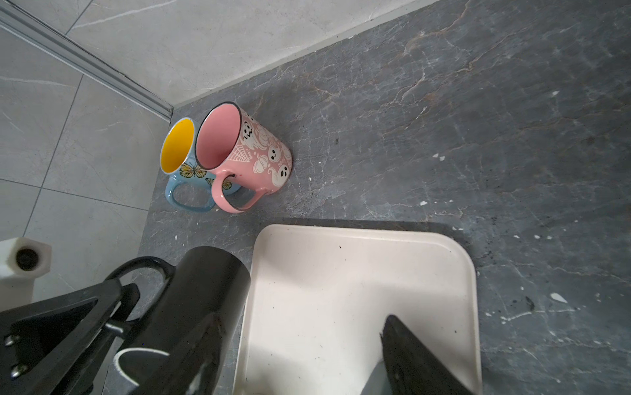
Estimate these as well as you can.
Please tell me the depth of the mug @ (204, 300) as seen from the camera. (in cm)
around 19.0 centimeters

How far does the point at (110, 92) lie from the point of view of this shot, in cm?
around 57.3 centimeters

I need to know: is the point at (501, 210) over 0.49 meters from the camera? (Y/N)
N

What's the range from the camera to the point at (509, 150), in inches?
around 8.7 inches

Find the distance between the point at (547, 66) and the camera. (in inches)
around 8.8 inches

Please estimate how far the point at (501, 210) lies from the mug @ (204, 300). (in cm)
around 28.6 centimeters

